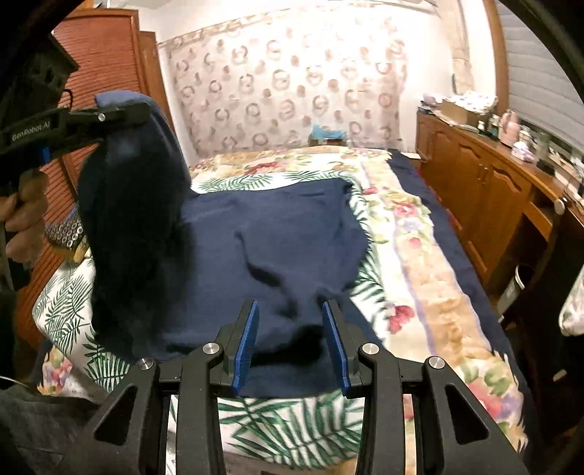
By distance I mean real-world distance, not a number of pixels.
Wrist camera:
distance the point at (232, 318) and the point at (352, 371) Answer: 15.7 centimeters
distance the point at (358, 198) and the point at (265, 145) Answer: 200.2 centimeters
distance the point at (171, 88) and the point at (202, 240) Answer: 247.4 centimeters
